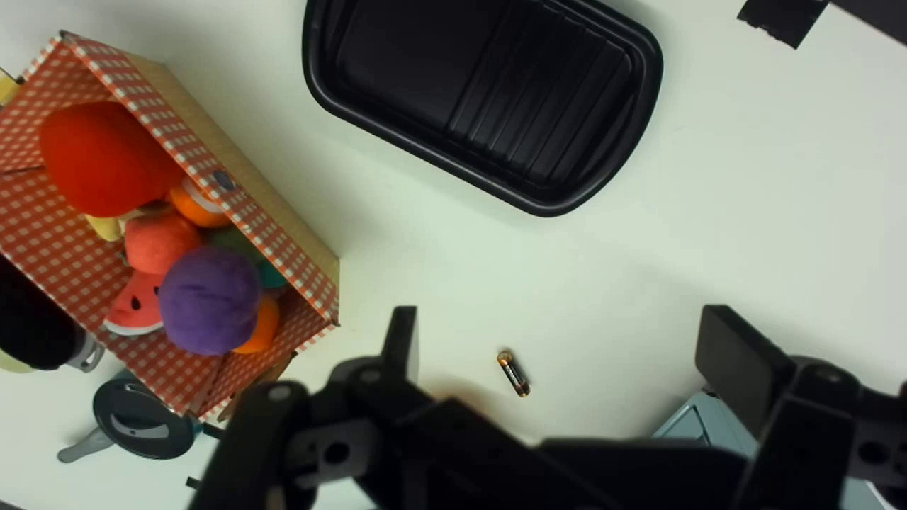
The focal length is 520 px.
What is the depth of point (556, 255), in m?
0.454
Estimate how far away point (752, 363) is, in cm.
12.9
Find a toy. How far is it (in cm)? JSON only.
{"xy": [115, 171], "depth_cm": 33.0}
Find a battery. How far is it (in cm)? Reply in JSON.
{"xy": [505, 358], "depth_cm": 49.8}
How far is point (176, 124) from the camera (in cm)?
37.3
